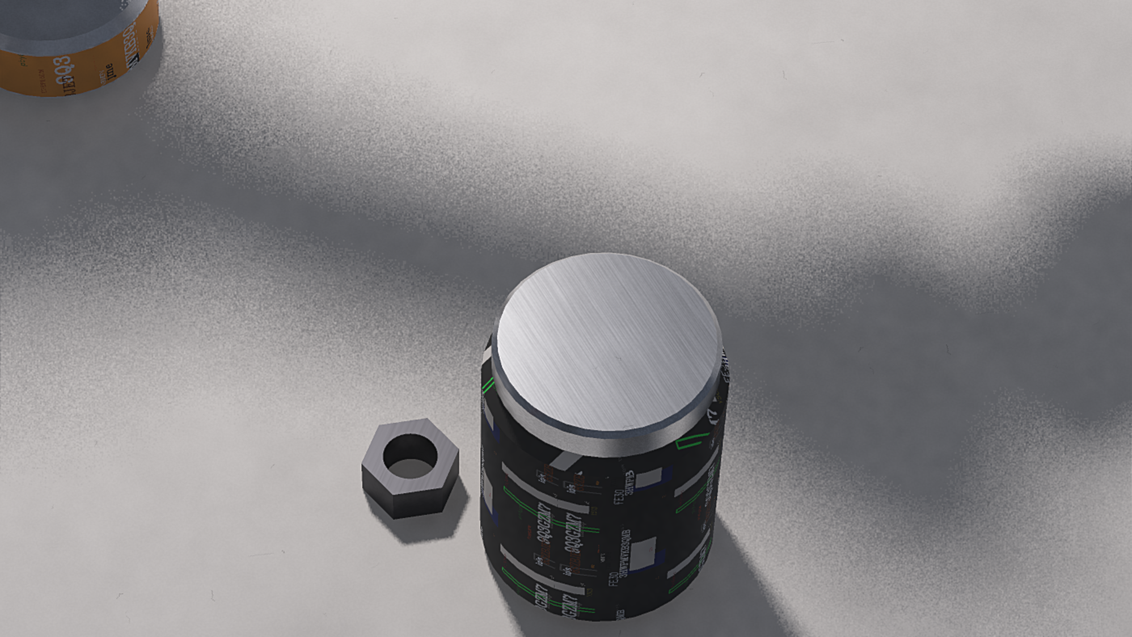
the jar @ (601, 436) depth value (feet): 4
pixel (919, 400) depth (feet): 4
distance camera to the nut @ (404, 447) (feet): 4
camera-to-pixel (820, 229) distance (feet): 5
